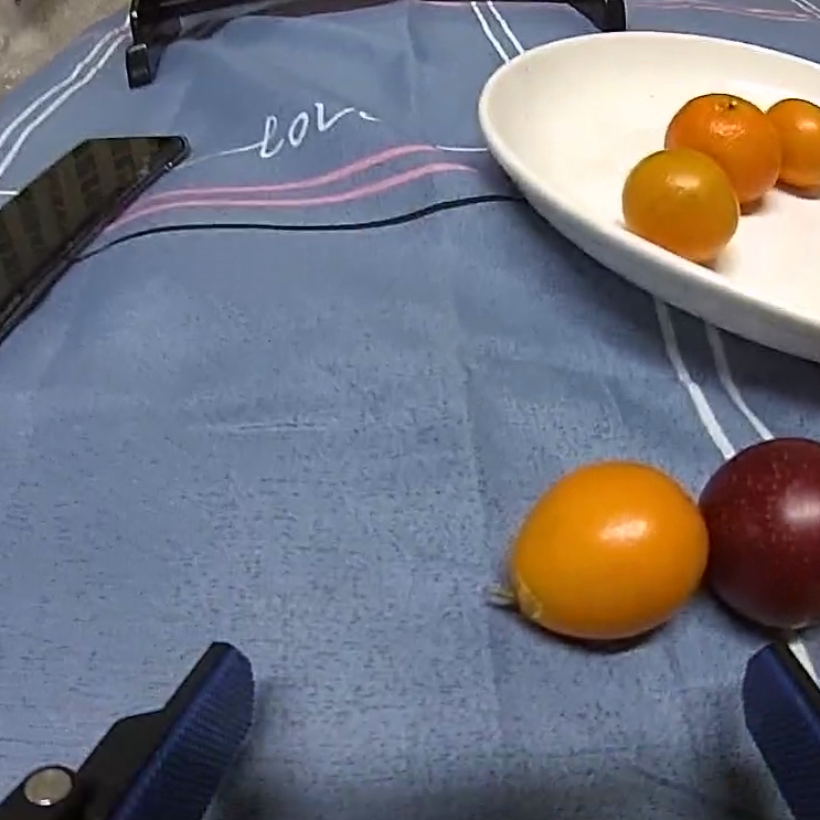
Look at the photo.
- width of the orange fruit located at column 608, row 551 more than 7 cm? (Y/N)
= N
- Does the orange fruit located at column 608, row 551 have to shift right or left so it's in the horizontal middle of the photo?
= left
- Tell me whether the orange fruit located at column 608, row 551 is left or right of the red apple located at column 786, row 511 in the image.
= left
